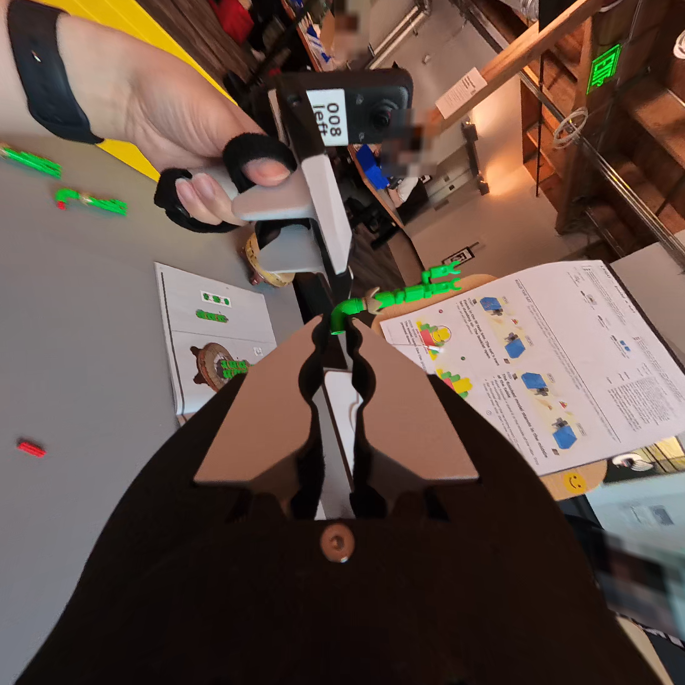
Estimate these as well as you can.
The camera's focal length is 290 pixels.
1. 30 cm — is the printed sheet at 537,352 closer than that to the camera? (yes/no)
No.
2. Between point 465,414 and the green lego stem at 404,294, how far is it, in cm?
Best guess: 7.5 cm.
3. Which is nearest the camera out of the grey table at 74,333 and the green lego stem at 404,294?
Going with the green lego stem.
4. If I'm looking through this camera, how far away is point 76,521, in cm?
About 21.0 cm.
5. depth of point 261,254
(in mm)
203 mm, roughly.
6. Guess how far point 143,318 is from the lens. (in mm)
It's 316 mm away.
